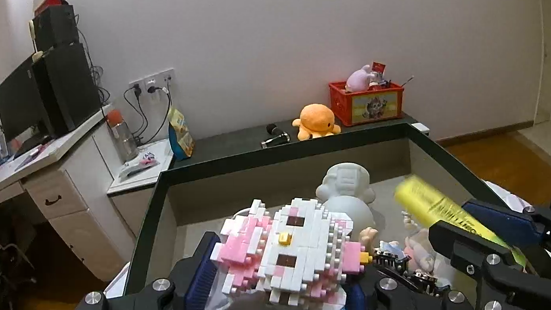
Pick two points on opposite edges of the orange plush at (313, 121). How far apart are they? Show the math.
Real span ≈ 18.9 cm
Edges: (292, 125), (335, 117)
Apparent span = √((335 - 292)² + (125 - 117)²) = 44 px
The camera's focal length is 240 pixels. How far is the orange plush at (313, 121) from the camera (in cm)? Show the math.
Depth = focal length × real span / apparent span = 240 × 18.9 / 44 = 103.1 cm
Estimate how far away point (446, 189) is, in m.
0.190
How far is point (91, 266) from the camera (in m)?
0.896
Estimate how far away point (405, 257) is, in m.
0.129
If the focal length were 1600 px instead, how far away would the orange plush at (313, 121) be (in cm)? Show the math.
Depth = focal length × real span / apparent span = 1600 × 18.9 / 44 = 687.3 cm
